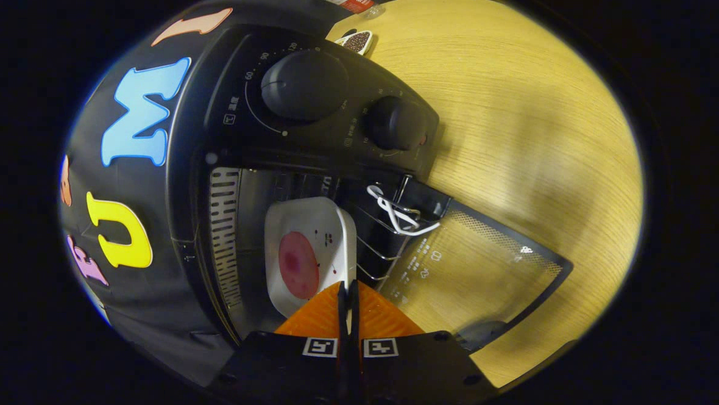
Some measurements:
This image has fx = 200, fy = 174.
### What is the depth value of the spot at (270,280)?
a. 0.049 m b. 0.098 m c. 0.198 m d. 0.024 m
c. 0.198 m

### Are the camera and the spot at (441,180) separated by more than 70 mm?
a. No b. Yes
b. Yes

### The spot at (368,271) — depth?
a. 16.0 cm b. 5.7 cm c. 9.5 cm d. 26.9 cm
a. 16.0 cm

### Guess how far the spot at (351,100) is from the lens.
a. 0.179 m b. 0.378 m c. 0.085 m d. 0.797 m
c. 0.085 m

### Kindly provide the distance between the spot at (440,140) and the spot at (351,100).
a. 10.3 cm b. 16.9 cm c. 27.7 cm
a. 10.3 cm

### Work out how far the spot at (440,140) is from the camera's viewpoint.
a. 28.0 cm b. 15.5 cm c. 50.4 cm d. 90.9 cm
b. 15.5 cm

